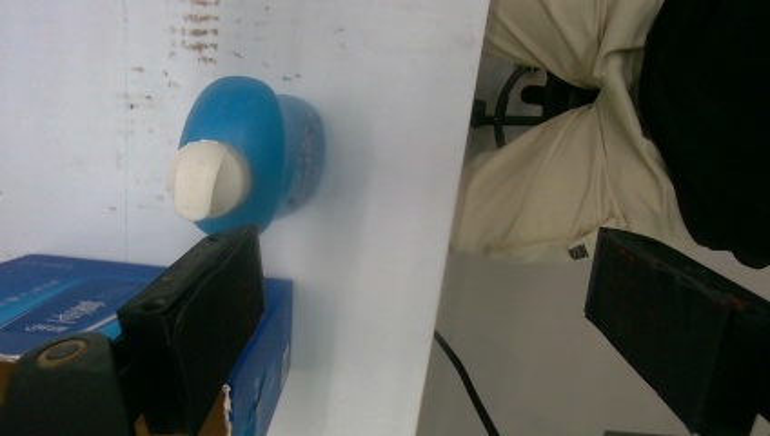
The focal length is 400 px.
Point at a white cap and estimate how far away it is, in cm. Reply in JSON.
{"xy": [209, 178], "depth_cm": 15.9}
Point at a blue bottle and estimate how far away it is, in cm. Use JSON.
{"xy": [247, 168], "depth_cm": 17.5}
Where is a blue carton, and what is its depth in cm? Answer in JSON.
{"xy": [62, 293], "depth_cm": 28.7}
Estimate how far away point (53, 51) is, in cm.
32.0
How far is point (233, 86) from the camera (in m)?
0.191
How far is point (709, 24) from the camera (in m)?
0.351
